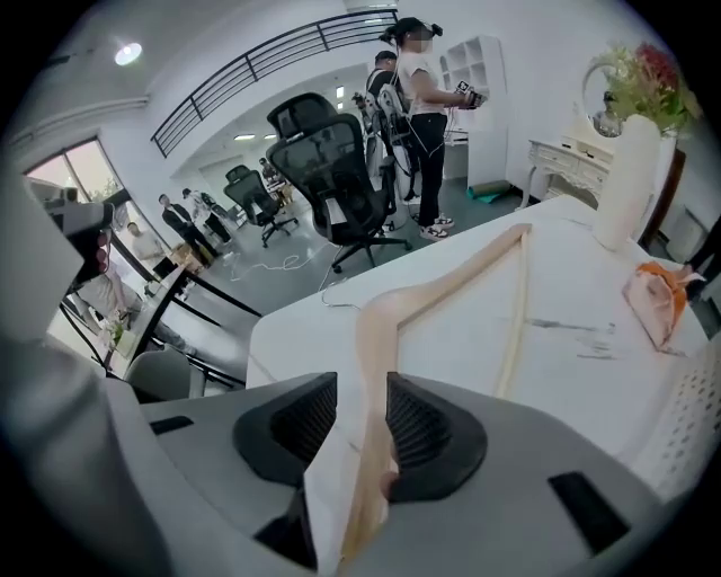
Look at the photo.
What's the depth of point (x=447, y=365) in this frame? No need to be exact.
Around 5 in
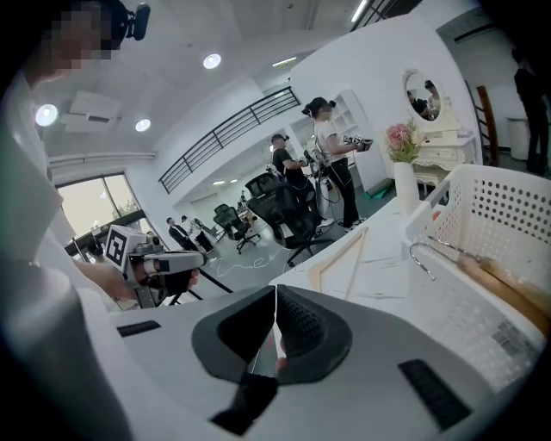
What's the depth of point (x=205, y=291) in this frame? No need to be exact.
Around 84 in
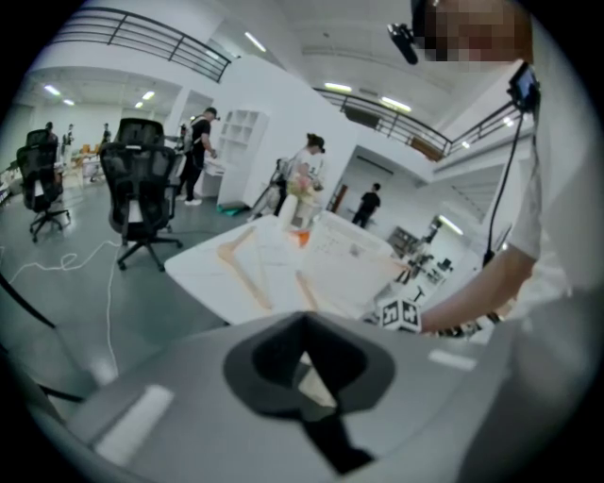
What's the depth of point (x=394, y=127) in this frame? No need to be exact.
Around 105 in
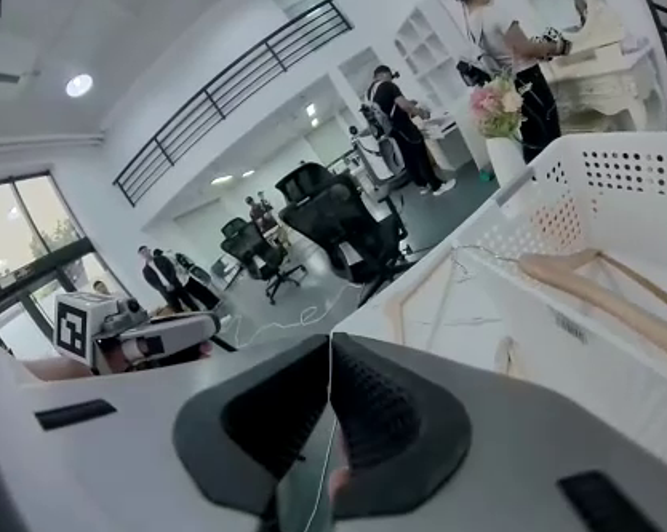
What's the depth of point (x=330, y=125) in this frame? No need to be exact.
Around 177 in
